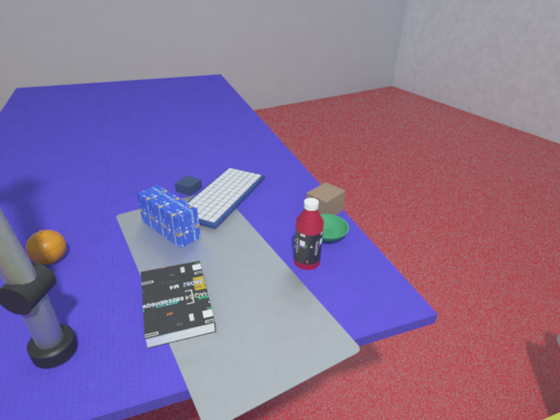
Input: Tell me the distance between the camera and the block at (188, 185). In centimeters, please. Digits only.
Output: 114.4
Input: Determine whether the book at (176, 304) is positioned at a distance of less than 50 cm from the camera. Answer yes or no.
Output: No
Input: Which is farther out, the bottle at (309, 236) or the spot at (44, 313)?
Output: bottle at (309, 236)
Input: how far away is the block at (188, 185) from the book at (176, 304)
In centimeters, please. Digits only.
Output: 46.4
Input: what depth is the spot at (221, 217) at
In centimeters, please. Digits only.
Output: 103.7
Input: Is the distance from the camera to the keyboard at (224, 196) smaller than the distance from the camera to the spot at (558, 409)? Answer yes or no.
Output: Yes
